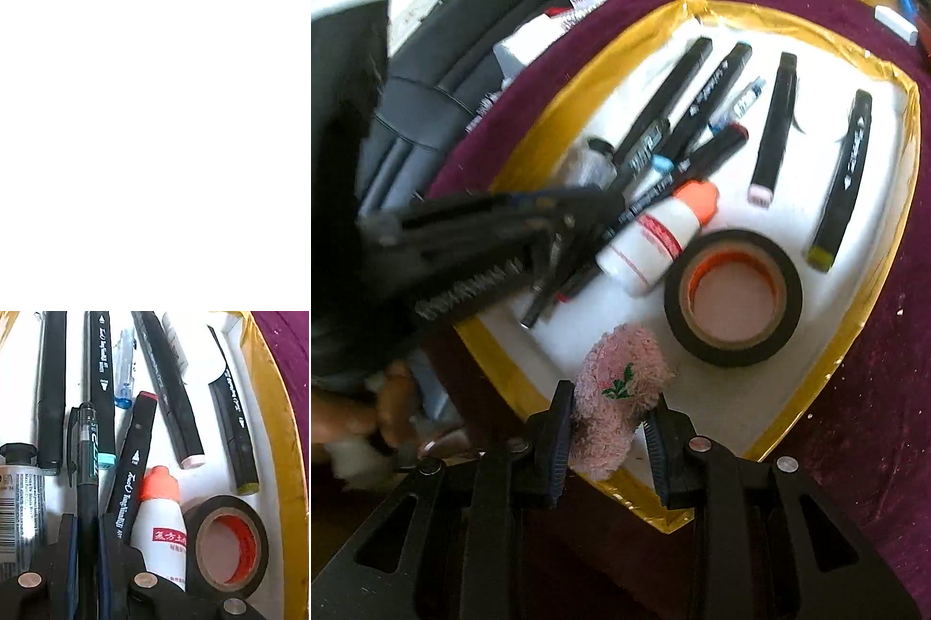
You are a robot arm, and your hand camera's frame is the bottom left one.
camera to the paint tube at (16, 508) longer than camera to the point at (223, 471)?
No.

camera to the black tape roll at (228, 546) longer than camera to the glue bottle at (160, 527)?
Yes.

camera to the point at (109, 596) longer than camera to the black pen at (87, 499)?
No.

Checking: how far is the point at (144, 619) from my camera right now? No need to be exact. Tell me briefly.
The point at (144, 619) lies at roughly 7 cm from the camera.

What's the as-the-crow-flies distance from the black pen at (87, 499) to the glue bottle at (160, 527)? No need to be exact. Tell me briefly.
The distance from the black pen at (87, 499) to the glue bottle at (160, 527) is 3 cm.

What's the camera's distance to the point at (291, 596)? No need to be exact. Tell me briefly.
From where the picture was taken, the point at (291, 596) is about 15 cm away.

